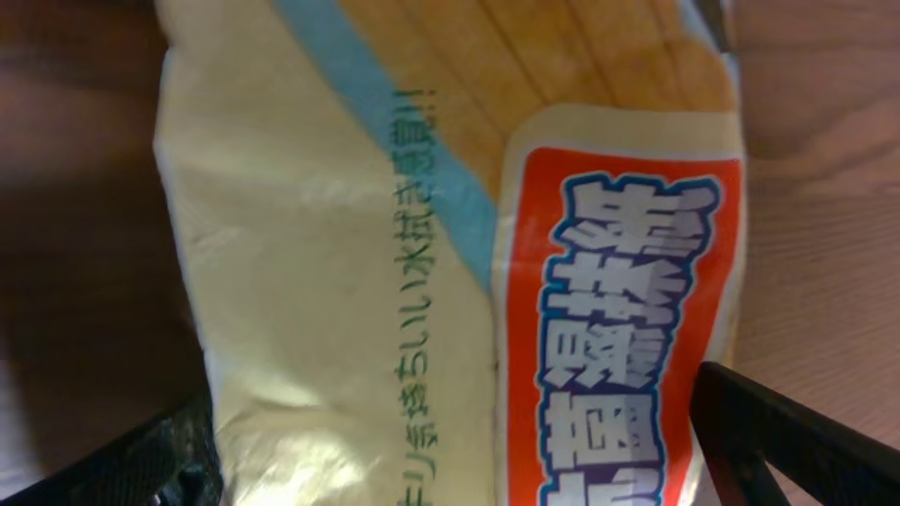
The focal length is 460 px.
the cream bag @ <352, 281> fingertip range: 3.5 centimetres
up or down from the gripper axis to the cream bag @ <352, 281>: up
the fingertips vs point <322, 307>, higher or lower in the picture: lower
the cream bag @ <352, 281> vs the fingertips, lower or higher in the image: higher
